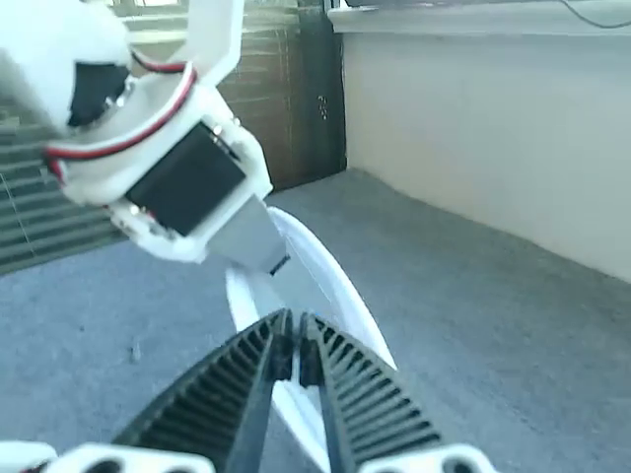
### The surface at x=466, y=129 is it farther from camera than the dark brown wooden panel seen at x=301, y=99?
No

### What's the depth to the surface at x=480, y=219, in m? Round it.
Depth: 0.61 metres.

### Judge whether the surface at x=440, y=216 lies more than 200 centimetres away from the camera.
No

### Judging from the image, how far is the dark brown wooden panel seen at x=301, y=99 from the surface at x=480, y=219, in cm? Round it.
That's roughly 35 centimetres.

